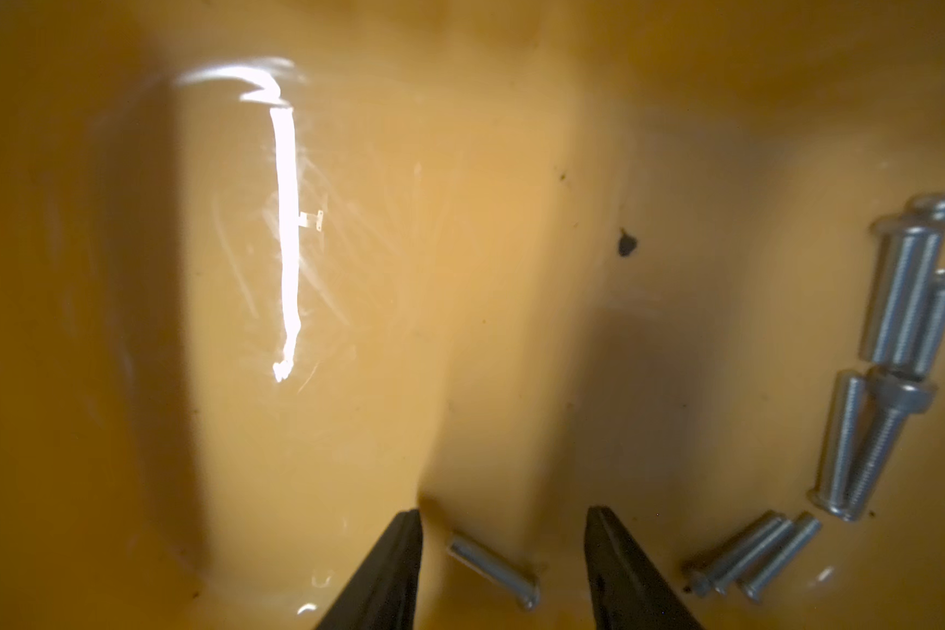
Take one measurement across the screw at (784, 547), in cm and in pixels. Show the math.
Real span ≈ 3.1 cm
Edge pixels: (746, 594), (812, 515)
Span in the image = √((812 - 746)² + (594 - 515)²) = 103 px
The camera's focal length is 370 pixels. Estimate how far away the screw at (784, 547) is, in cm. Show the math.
Depth = focal length × real span / span in the image = 370 × 3.1 / 103 = 11.1 cm
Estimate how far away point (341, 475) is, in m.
0.097
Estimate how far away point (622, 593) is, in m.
0.068
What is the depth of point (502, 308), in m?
0.090
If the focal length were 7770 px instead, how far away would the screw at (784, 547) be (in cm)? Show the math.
Depth = focal length × real span / span in the image = 7770 × 3.1 / 103 = 233.9 cm
